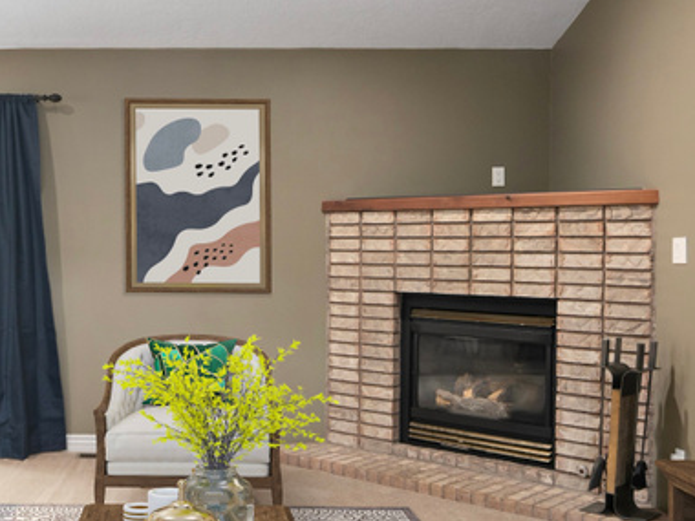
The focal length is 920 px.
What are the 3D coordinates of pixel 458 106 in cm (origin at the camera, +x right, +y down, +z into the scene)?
(66, -98, 614)

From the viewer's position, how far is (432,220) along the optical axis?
557cm

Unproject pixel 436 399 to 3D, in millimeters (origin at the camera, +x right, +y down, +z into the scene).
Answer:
(490, 829, 5592)

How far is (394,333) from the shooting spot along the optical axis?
566cm

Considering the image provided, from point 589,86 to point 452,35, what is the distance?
878 mm

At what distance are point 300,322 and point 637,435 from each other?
81.2 inches

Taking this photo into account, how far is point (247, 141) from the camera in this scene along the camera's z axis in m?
5.85

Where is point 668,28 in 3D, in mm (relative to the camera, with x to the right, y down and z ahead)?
(1486, -1104, 4773)

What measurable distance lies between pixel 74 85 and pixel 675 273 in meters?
3.62

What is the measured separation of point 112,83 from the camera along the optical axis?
5733mm

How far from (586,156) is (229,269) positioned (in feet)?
7.30

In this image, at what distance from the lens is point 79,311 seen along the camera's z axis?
5686mm

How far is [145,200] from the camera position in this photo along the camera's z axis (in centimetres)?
575

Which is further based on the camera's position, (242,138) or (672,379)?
(242,138)

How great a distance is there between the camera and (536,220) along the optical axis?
525 centimetres

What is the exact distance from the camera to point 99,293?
5.71 m

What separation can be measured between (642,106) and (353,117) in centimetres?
175

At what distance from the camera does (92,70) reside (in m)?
5.71

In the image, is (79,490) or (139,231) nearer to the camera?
(79,490)

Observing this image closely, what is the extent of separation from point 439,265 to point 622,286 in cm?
102
